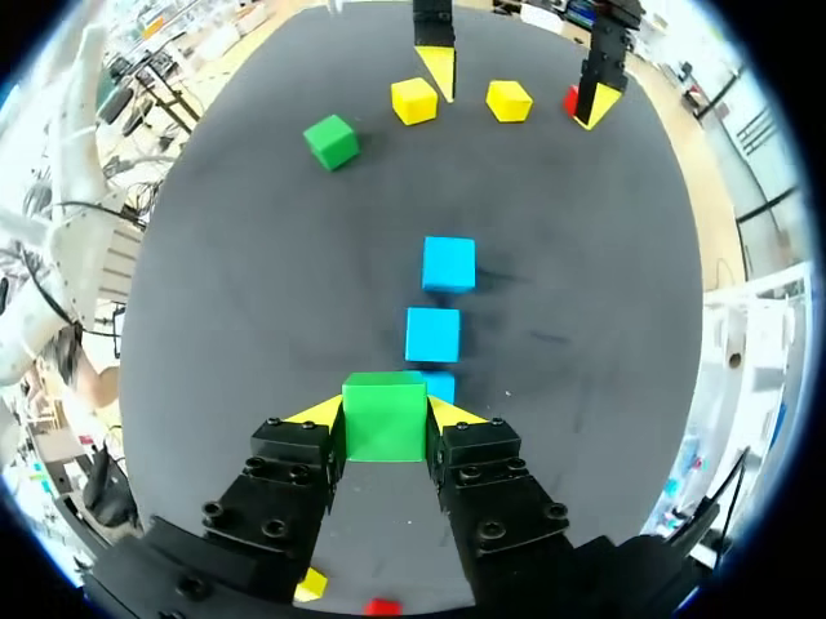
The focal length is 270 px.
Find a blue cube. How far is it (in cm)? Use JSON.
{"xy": [448, 270], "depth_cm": 15.7}
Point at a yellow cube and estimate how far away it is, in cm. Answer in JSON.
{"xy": [509, 102], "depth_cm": 17.9}
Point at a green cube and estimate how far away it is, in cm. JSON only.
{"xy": [331, 138], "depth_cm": 17.5}
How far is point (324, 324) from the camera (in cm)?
18.6
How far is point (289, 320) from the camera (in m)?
0.188
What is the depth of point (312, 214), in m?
0.198
